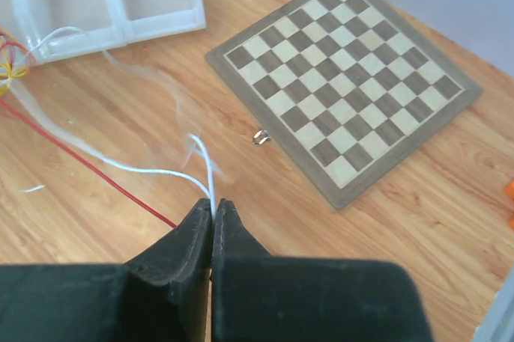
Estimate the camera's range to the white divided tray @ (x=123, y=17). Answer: 450 millimeters.
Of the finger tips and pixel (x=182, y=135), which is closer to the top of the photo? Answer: Pixel (x=182, y=135).
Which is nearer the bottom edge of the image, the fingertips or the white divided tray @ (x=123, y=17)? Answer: The fingertips.
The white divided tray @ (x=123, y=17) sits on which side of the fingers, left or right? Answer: Left.
